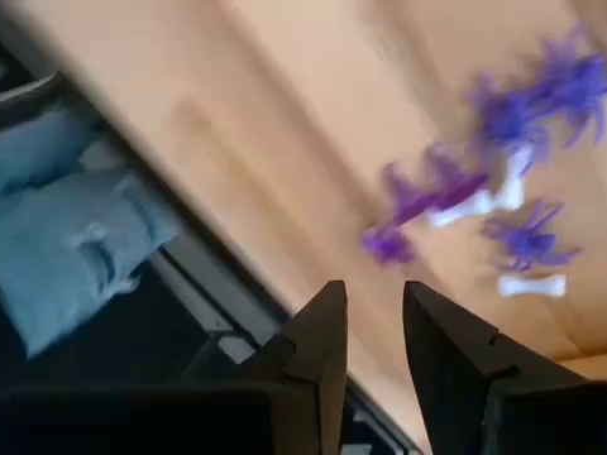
Operator: How far is the tiny white plastic bone @ column 514, row 285 from the end effector fingertips?
Robot: about 3.1 inches
Operator: Please estimate how far the small white bone @ column 507, row 201 lies ahead of the gripper tips along its pointing axis.
Robot: about 1.7 inches
Operator: How far past the fingertips, in the pointing direction, is the purple spider @ column 527, row 244?
Robot: about 1.7 inches
Operator: In order to align with the small white bone @ column 507, row 201, should the arm translate left or right?
Robot: right
Operator: Could you tell me how far to the left or right the purple spider @ column 527, row 244 is from the fingers?
Robot: right: 2.3 inches
